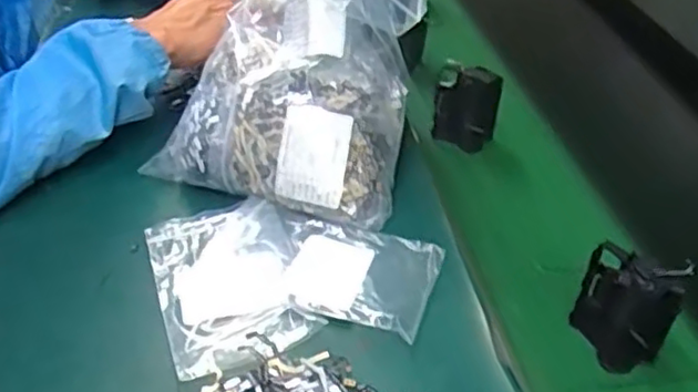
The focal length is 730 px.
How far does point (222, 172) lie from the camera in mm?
555

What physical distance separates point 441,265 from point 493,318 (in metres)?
0.054

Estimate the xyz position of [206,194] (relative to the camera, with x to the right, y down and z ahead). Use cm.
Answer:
(-11.1, -0.2, 56.4)

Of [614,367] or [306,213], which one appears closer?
[614,367]

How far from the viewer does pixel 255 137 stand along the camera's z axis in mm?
531

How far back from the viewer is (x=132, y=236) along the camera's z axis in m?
0.535

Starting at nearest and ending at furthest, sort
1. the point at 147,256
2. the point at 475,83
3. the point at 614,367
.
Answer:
1. the point at 614,367
2. the point at 147,256
3. the point at 475,83

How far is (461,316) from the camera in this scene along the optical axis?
1.558 feet

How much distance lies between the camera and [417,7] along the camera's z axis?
0.491m

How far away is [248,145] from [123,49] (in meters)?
0.145

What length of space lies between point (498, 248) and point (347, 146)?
0.429 feet

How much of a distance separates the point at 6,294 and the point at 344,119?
261 millimetres

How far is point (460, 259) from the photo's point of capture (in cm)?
51.9

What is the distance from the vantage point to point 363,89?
21.79 inches

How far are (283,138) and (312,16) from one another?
0.094m

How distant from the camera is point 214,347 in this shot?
44.7 cm

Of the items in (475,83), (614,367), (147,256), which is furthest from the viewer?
(475,83)

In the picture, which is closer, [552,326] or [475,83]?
[552,326]

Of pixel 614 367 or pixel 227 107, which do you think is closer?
pixel 614 367

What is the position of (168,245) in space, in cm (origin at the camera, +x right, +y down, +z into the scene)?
(-13.1, 3.5, 52.6)

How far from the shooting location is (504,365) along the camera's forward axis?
1.468ft

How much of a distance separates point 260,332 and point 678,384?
257 mm

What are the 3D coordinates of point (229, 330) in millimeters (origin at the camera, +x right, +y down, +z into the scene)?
(-75, 83, 459)
